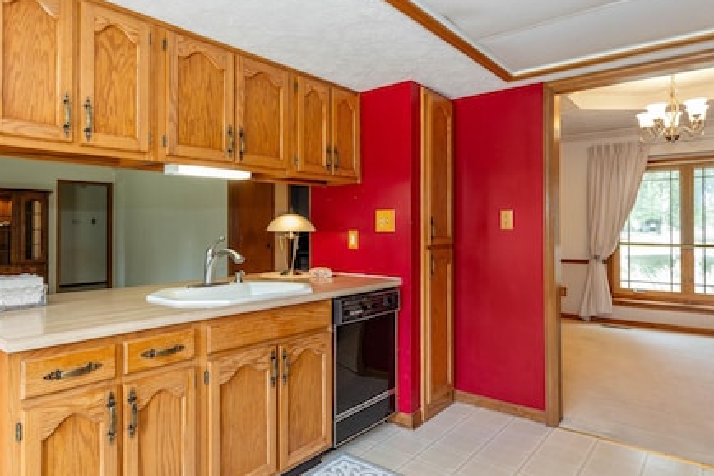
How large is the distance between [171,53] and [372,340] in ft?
6.14

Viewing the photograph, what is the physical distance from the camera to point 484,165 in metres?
3.50

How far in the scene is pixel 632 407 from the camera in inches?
139

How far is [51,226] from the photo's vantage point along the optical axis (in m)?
6.06

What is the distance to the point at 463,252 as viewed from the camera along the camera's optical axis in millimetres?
3580

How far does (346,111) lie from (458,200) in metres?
1.08

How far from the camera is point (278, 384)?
2.18m

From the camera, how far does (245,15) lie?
6.77ft

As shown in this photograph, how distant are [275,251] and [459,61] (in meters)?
2.74

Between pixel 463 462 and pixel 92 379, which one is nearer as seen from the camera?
pixel 92 379

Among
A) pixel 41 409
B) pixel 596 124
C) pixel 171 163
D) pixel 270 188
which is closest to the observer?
pixel 41 409

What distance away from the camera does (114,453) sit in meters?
1.51

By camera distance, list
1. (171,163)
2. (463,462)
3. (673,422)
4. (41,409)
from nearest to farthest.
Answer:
(41,409) < (171,163) < (463,462) < (673,422)

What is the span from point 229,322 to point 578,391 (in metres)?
3.10

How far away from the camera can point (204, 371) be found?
185 centimetres

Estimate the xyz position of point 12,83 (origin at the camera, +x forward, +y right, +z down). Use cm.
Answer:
(159, -123, -55)

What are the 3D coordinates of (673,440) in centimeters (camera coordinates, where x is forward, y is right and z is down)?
(299, 188, 123)

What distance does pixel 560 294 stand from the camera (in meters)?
3.26

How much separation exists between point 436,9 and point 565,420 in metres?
2.68

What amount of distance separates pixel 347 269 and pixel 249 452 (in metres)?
1.56

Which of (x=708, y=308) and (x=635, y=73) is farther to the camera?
(x=708, y=308)

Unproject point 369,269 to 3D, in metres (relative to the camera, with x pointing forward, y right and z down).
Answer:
(3.23, 0.07, 0.22)
